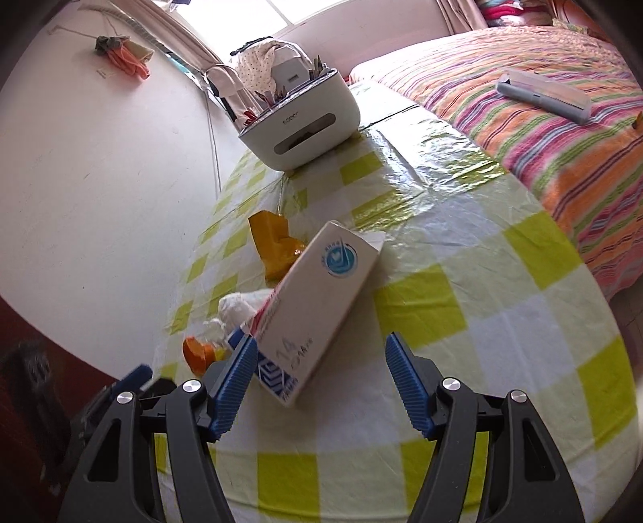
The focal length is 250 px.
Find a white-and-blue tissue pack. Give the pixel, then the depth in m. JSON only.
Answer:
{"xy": [322, 297], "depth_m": 0.163}

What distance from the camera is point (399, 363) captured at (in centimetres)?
9.5

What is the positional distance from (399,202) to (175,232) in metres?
0.768

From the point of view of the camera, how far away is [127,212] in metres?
0.567

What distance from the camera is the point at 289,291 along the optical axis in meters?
0.165

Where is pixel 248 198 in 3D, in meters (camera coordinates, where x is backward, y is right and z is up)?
(-0.484, -0.153, 0.157)

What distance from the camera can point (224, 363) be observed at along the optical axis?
3.65 inches

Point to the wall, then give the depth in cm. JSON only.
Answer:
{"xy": [120, 167], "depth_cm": 56.1}

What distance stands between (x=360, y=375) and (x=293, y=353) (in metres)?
0.047

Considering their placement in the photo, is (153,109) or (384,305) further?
(153,109)

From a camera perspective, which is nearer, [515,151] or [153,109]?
[515,151]

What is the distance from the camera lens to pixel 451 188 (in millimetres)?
197

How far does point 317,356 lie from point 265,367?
3.8 centimetres

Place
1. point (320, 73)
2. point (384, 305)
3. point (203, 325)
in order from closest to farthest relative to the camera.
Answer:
point (384, 305) < point (203, 325) < point (320, 73)

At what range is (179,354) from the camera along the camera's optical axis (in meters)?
0.298

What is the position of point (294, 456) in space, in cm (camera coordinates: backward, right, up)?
(-13.8, -1.9, -12.8)

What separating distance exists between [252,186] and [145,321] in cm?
45.8

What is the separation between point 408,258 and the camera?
184 millimetres

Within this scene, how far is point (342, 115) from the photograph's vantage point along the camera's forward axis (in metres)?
0.325
